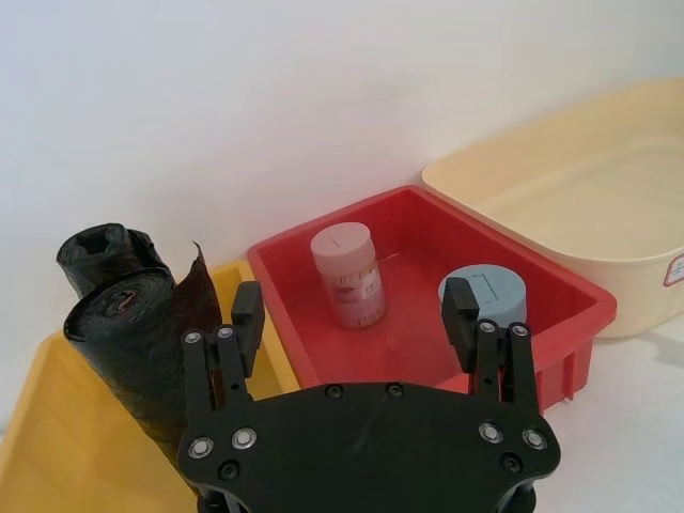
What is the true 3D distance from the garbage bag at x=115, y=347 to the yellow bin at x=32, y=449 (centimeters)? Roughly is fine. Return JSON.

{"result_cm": 19}

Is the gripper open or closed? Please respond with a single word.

Open

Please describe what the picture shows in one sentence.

A black gripper is positioned in front of a yellow bin holding rolls of black plastic bags, a red bin holding two capped containers, and an empty cream-coloured basin, all set against a white wall.

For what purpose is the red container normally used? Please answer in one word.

Storage

